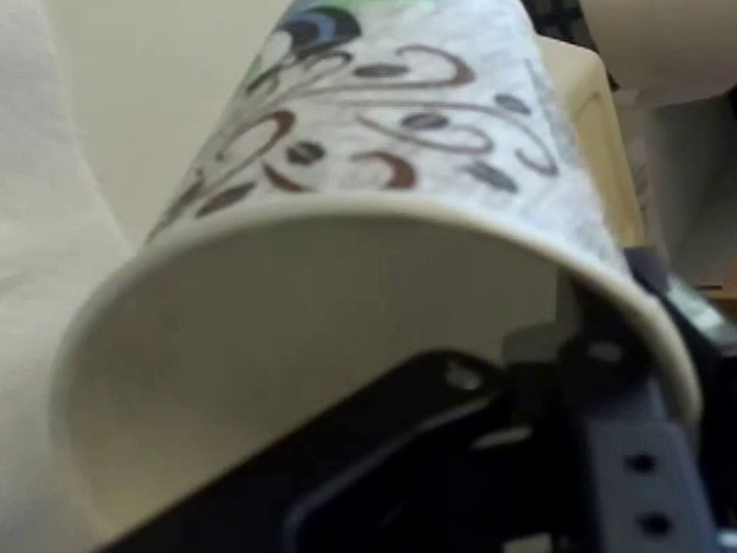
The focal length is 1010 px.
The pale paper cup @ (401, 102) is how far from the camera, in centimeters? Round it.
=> 14
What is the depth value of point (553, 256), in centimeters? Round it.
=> 12
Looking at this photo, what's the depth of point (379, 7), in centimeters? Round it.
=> 17
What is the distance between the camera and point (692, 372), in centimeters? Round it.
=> 13
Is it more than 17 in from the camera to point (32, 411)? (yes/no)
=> no
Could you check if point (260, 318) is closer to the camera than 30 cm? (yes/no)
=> yes
